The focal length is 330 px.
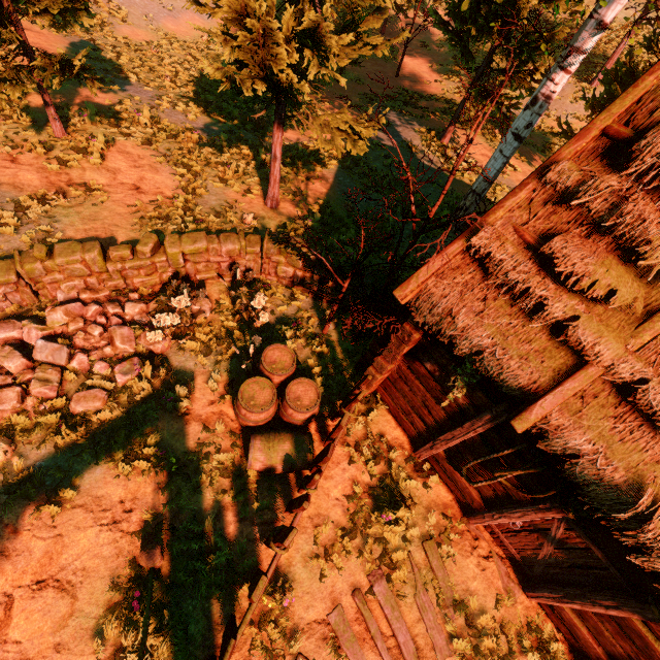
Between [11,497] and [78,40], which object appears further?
[78,40]

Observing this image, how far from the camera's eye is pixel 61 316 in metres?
6.01

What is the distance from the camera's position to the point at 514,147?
9.29 meters

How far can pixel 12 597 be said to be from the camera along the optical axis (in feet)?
14.4

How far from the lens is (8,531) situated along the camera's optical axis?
4703mm

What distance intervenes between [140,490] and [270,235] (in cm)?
546

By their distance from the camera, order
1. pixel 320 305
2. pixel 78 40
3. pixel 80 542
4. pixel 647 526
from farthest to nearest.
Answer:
pixel 78 40, pixel 320 305, pixel 80 542, pixel 647 526

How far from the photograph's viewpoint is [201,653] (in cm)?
447

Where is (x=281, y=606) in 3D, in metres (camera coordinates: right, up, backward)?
(-0.74, -4.17, -4.97)

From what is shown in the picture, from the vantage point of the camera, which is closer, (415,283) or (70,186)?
(415,283)

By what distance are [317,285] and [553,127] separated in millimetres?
20531

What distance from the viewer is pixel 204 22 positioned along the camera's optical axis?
1914cm

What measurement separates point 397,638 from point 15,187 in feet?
40.4

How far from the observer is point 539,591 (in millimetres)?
5523

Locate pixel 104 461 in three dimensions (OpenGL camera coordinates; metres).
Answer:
(-3.67, -2.14, -5.38)

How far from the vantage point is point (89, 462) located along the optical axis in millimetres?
5270

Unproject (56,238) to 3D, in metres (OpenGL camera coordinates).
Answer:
(-6.13, 2.04, -7.39)

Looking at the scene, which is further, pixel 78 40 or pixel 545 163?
pixel 78 40

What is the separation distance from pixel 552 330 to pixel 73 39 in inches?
814

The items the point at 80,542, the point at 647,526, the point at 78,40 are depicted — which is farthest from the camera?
the point at 78,40

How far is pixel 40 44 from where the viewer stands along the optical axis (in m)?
12.6

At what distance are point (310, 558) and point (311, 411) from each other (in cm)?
233

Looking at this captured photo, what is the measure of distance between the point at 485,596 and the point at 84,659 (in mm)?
5979
